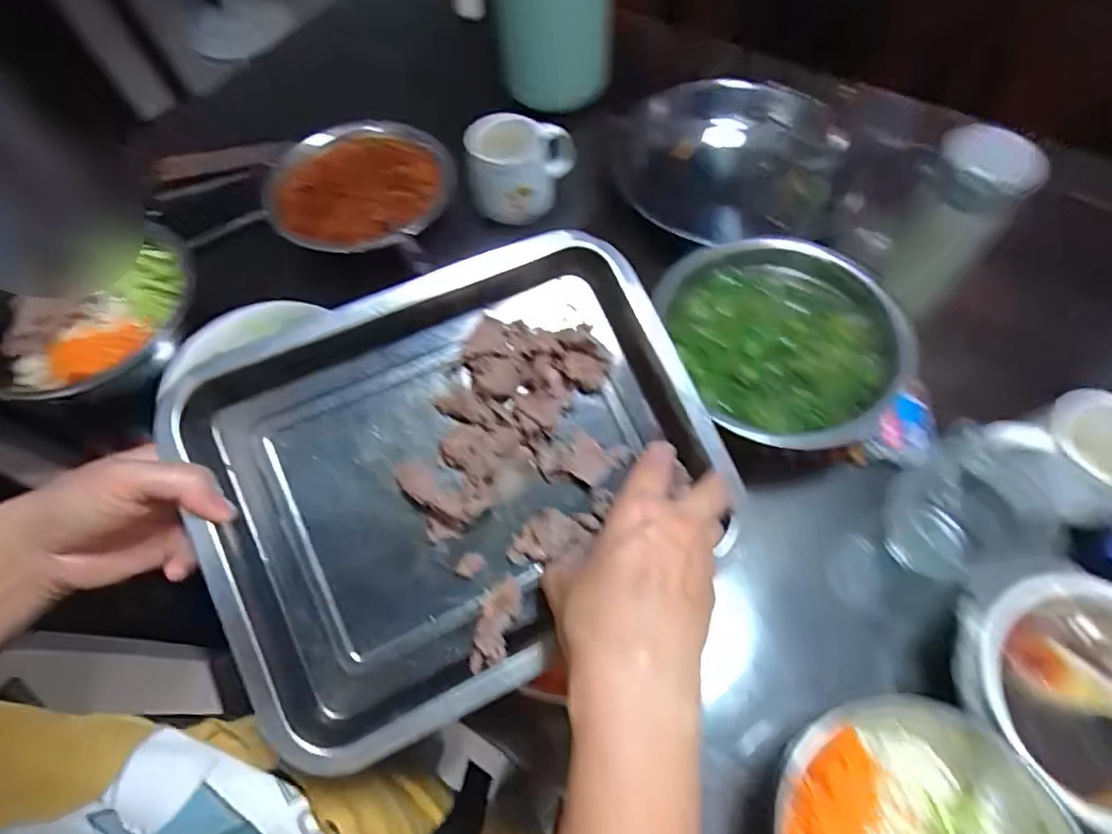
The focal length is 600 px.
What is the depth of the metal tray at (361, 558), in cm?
36.7
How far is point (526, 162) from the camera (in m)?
0.647
